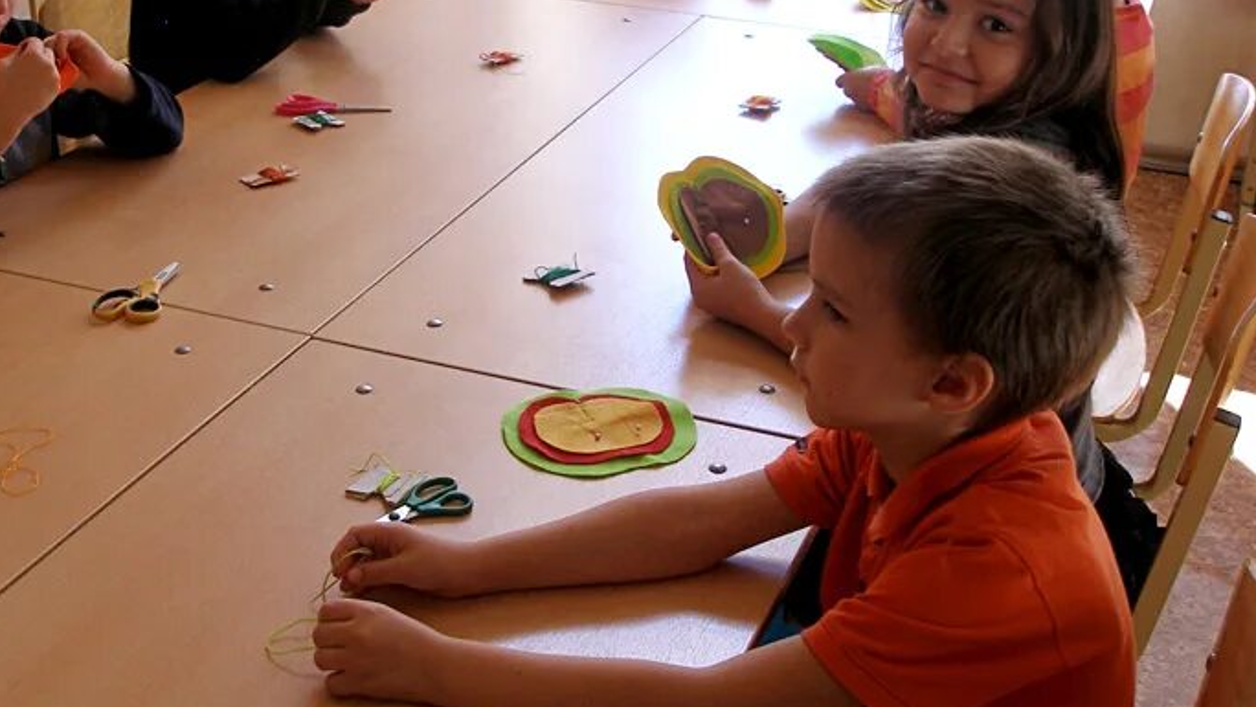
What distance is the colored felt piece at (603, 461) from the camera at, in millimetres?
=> Approximately 2328 millimetres
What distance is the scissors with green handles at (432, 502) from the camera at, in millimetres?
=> Approximately 2241 millimetres
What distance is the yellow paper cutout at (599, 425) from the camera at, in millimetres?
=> Approximately 2385 millimetres
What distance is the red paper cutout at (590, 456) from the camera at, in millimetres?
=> Approximately 2331 millimetres
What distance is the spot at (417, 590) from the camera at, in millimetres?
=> Approximately 2146 millimetres
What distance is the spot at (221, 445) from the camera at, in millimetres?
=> Approximately 2315 millimetres
